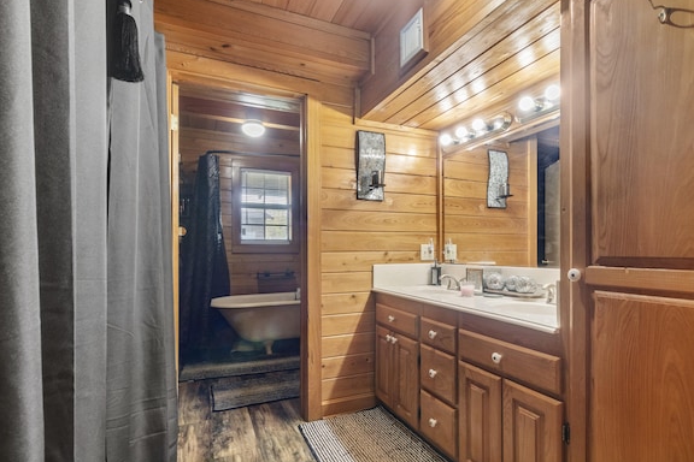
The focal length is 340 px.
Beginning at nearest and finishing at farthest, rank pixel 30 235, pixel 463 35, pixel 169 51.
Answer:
pixel 30 235, pixel 463 35, pixel 169 51

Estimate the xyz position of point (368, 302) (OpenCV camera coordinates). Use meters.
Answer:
(0.15, 0.49, 2.30)

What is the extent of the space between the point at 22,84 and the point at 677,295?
1.32 m

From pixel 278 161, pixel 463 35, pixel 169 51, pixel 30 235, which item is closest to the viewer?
pixel 30 235

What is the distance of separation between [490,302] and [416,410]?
0.72 metres

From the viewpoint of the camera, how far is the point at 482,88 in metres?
1.86

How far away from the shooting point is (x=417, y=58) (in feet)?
5.49

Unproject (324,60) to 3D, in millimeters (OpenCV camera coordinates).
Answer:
(-131, -1025, 2085)

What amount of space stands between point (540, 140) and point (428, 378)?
141cm

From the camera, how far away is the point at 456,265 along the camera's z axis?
7.65ft

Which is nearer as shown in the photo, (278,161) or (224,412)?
(224,412)

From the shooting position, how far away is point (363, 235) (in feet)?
7.52

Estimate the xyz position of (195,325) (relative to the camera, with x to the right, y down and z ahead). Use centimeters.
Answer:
(-154, 97, 348)

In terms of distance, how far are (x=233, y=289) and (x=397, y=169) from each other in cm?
247

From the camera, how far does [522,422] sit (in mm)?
1196

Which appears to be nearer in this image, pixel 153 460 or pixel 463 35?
pixel 153 460

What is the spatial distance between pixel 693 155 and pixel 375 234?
5.53 ft

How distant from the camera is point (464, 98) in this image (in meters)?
1.98

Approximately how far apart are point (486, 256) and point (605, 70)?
140 cm

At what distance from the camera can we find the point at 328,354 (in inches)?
85.9

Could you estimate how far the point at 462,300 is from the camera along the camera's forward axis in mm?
1725

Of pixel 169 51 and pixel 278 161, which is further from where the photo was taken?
pixel 278 161

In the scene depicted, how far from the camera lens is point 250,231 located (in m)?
4.05
